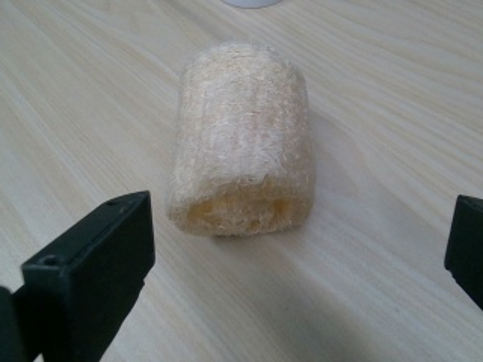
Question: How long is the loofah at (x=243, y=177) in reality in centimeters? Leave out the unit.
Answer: 8.5

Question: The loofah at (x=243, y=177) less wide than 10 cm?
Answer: Yes

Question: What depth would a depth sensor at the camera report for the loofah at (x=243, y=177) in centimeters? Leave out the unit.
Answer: 11.2

